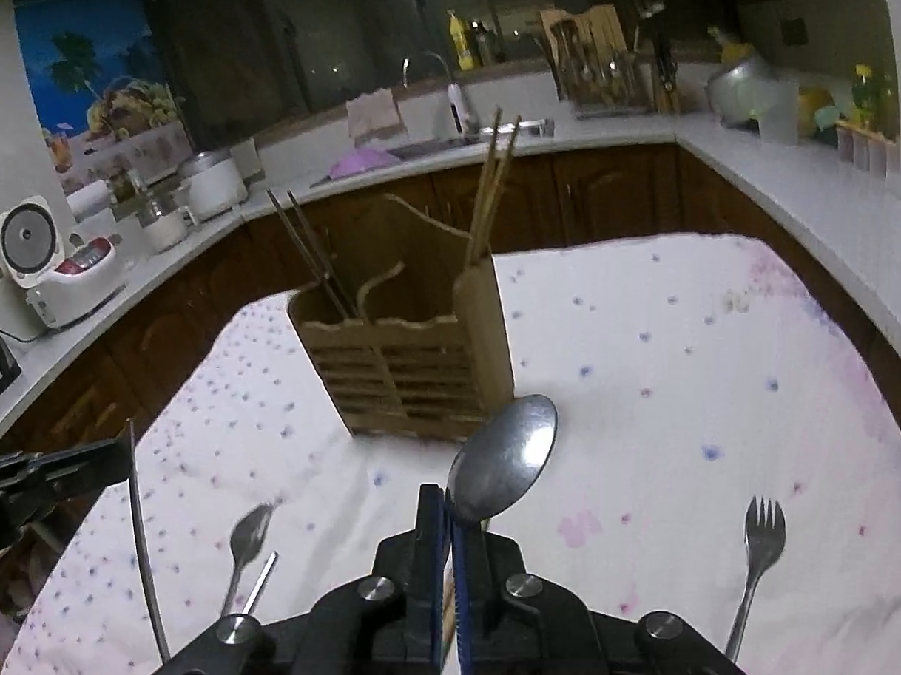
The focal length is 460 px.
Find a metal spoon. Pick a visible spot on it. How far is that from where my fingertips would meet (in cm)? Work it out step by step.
Where the fingertips would meet: at (444, 504), depth: about 12.9 cm
Metal spoon: at (503, 458), depth: about 11.1 cm
Ahead = object depth - fingertip depth = 11.1 - 12.9 = -1.8 cm
Right of the fingertips: about 1.4 cm
Down from the fingertips: about -1.7 cm
Distance = sqrt(ahead^2 + right^2 + down^2) = sqrt((-1.8)^2 + 1.4^2 + (-1.7)^2) = 2.8 cm
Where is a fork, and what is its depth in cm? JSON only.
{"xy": [765, 517], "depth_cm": 22.6}
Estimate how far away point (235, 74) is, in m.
1.73
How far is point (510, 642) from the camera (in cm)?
7.0
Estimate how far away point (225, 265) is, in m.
1.39
